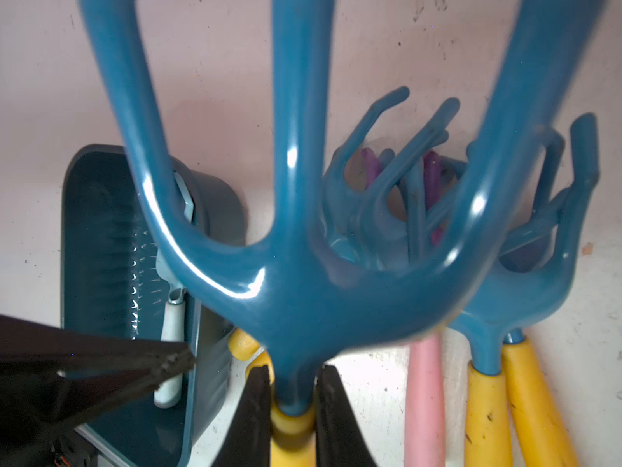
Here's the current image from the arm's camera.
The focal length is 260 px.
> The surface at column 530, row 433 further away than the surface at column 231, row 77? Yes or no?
No.
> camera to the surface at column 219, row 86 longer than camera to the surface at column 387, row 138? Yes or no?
Yes.
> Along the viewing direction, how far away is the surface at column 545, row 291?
13.1 cm.
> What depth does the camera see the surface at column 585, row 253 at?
15.1 cm.
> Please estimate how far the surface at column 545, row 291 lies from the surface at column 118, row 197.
34.6 cm.
